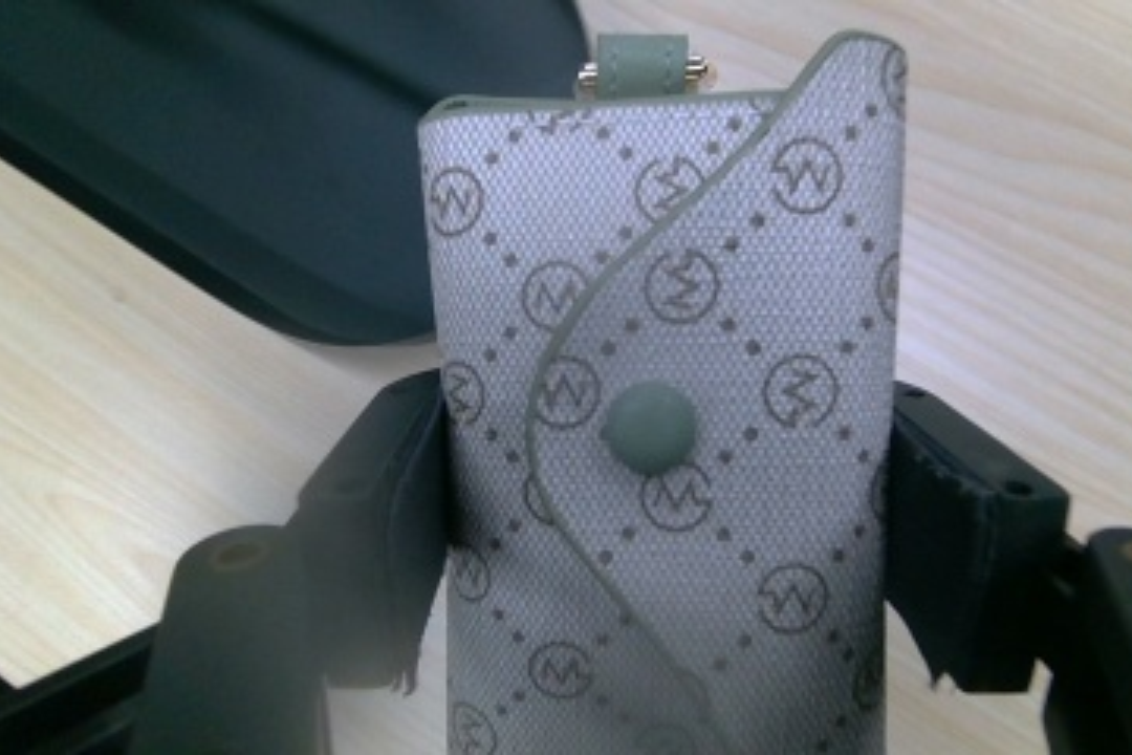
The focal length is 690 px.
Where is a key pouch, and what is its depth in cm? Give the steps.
Position in the image: (665, 228)
Endpoints: (444, 394), (891, 394)
Size in the image = 891 - 444 = 447 px
Physical size ≈ 5.3 cm
Distance from the camera = focal length * physical size / size in the image = 690 * 5.3 / 447 = 8.2 cm
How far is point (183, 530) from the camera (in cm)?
25.3
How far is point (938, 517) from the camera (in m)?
0.073
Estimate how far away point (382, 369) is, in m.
0.243
